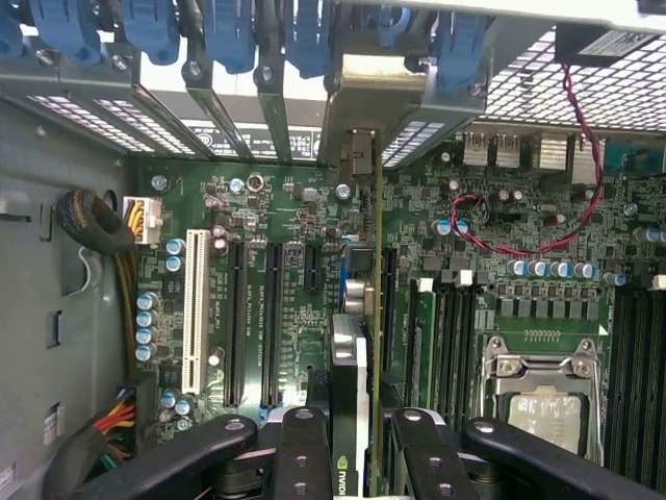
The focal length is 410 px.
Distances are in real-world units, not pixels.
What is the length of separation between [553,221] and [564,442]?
0.420 ft

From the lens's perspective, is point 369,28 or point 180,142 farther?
point 180,142

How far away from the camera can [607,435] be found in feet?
0.793

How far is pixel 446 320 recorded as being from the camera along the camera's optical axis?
0.230 meters

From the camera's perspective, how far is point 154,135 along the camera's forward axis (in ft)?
0.568

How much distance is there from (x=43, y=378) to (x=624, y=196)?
309mm

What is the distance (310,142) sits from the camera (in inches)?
7.13

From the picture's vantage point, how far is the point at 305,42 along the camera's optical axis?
0.105 meters

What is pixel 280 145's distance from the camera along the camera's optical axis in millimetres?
186

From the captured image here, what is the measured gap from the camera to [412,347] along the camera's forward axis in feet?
0.756

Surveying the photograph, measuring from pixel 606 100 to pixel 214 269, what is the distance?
7.76 inches

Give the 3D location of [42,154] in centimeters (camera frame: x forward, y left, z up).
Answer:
(15.0, 10.7, 3.7)

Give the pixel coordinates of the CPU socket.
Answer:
(542, 401)

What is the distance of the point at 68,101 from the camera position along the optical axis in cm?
13.0

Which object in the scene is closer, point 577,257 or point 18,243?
point 18,243

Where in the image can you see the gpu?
(351, 355)

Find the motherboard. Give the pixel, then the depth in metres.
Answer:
(260, 261), 0.226 metres

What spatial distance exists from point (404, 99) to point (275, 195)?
0.390 ft

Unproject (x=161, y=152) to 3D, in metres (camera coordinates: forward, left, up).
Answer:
(0.207, 0.086, 0.052)

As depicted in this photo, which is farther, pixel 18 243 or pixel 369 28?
pixel 18 243
